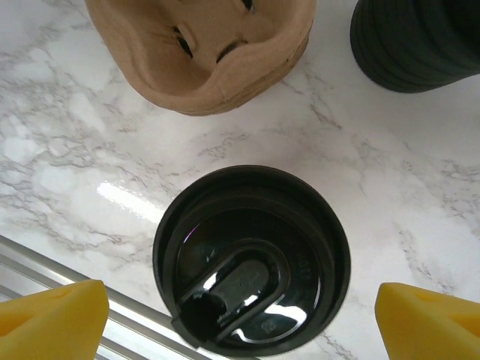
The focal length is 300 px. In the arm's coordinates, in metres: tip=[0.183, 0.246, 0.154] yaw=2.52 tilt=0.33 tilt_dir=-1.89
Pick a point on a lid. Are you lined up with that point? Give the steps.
Lid: at (252, 254)
Going straight down, the gripper lands at: (248, 266)
Gap right in the image ≈ 0.002 m
Gap up in the image ≈ 0.004 m
Image right, in the arm's axes = (cos(yaw), sin(yaw)) = (cos(2.52), sin(2.52)) = (-0.813, 0.582)
Image up, in the arm's axes = (-sin(yaw), cos(yaw)) = (-0.582, -0.813)
Move = gap right × image right + gap up × image up = 0.002 × (-0.813, 0.582) + 0.004 × (-0.582, -0.813) = (-0.004, -0.002) m
Target = tip + move = (0.183, 0.246) + (-0.004, -0.002) = (0.179, 0.244) m
Length of the move = √((-0.004)² + (-0.002)²) = 0.004 m
Lined up (within 0.02 m)? 0.004 < 0.02, so yes
